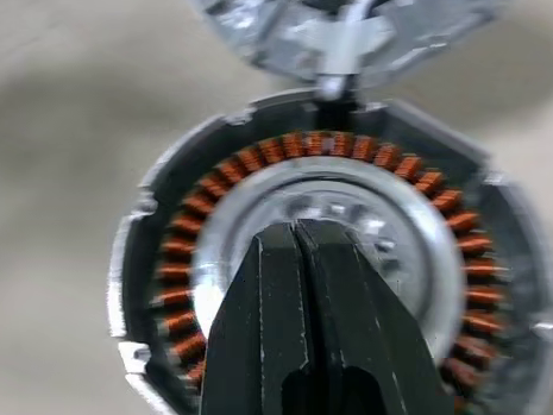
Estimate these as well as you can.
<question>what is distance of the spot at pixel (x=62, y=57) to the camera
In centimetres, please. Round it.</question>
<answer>About 17 cm.</answer>
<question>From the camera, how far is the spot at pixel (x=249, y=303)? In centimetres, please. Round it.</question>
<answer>Maybe 7 cm.</answer>
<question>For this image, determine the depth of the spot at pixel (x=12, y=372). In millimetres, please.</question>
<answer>It's about 120 mm away.</answer>
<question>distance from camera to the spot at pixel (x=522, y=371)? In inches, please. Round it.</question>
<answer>Estimated at 4 in.</answer>
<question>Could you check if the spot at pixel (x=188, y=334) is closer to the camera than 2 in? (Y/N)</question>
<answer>N</answer>
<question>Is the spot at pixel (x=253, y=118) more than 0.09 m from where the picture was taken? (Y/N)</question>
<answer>Y</answer>
